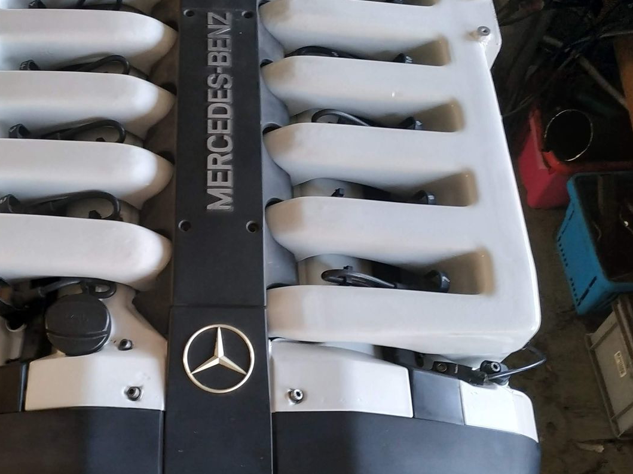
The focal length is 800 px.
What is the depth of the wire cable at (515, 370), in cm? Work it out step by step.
Opposite edges: (490, 380), (544, 353)
Actual size ≈ 6.1 cm
Size in the image = √((544 - 490)² + (380 - 353)²) = 60 px
Depth = focal length · actual size / size in the image = 800 · 6.1 / 60 = 81.3 cm
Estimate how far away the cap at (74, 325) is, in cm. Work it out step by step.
Opposite edges: (44, 325), (111, 325)
Actual size ≈ 6.7 cm
Size in the image = 111 - 44 = 67 px
Depth = focal length · actual size / size in the image = 800 · 6.7 / 67 = 80.0 cm
